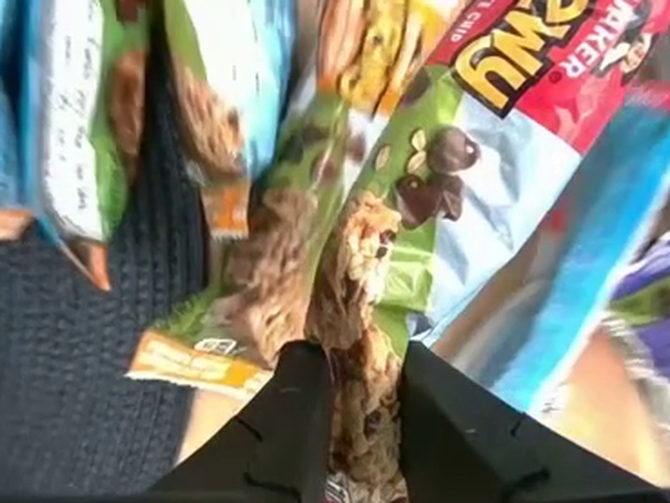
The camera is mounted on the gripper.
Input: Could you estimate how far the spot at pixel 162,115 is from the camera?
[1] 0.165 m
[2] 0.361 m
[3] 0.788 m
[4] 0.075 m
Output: 1
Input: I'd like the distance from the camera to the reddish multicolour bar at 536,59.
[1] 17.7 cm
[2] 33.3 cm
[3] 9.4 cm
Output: 3
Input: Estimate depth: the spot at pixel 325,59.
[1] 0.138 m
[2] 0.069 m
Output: 1
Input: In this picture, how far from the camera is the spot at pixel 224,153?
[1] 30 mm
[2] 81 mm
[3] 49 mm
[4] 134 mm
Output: 4
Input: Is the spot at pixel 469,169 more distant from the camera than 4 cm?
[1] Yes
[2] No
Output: 1
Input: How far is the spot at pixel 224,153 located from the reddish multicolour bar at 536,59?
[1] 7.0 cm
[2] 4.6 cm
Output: 1
